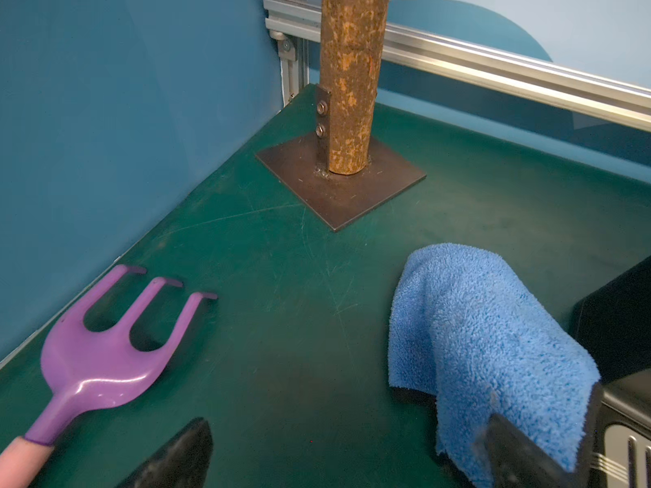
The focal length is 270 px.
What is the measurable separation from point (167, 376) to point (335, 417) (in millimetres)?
107

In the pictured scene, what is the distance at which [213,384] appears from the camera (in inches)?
6.87

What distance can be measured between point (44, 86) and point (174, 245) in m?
0.124

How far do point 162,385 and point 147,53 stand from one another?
0.838 ft

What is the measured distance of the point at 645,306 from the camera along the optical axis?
0.498ft

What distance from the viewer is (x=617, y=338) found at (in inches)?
6.26

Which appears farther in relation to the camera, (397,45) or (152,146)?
(397,45)

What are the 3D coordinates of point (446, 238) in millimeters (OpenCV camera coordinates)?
(115, -5, 250)

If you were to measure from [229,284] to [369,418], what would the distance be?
0.135 metres

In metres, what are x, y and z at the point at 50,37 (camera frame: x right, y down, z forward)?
(-0.178, -0.126, 0.197)

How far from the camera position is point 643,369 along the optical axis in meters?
0.140

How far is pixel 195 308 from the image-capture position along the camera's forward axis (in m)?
0.197

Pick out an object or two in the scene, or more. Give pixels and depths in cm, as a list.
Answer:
- purple rake [100, 363]: 16.3 cm
- blue cloth [477, 334]: 12.6 cm

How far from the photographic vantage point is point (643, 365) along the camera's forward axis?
0.139 meters

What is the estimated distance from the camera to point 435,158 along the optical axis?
322 millimetres

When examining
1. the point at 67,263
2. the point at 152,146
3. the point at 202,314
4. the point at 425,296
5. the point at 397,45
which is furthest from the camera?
the point at 397,45

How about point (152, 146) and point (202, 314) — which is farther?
point (152, 146)

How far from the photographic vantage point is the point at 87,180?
0.241m
